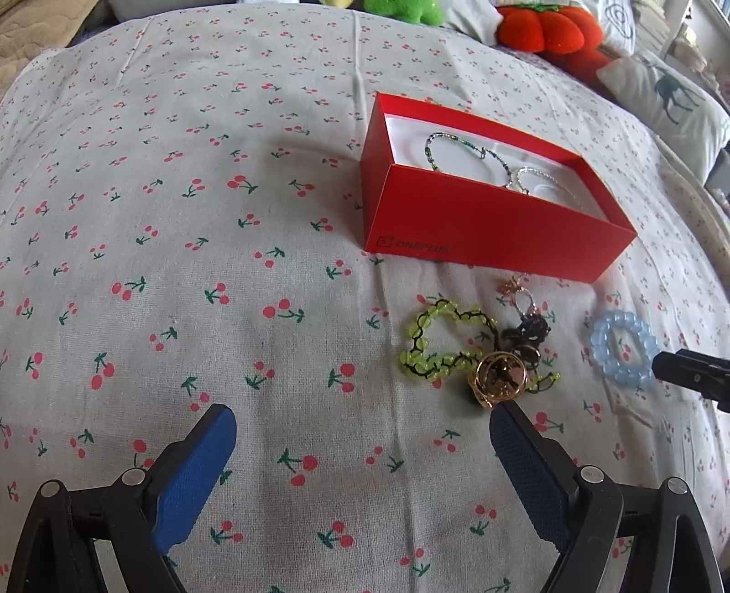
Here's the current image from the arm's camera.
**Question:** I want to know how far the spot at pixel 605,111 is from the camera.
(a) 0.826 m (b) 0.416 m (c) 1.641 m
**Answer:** b

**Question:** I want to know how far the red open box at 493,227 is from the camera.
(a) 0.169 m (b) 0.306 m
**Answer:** a

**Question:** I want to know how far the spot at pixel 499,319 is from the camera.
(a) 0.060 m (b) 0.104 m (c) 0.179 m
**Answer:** c

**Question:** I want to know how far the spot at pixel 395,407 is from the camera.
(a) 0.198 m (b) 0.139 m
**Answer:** b

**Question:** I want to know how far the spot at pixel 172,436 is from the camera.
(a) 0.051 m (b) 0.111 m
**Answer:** b

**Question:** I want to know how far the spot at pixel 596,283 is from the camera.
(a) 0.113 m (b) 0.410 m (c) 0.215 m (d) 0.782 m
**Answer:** c

